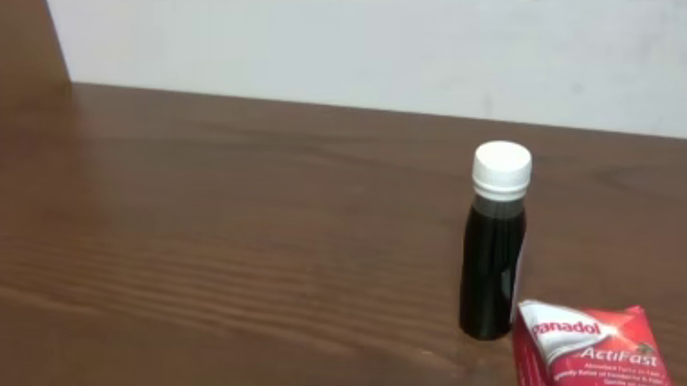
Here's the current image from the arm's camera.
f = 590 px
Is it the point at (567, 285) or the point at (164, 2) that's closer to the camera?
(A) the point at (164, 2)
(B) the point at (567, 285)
B
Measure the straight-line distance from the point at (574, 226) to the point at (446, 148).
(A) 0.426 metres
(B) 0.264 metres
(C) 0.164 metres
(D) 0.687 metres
C
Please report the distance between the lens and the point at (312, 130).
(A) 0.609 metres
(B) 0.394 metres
A
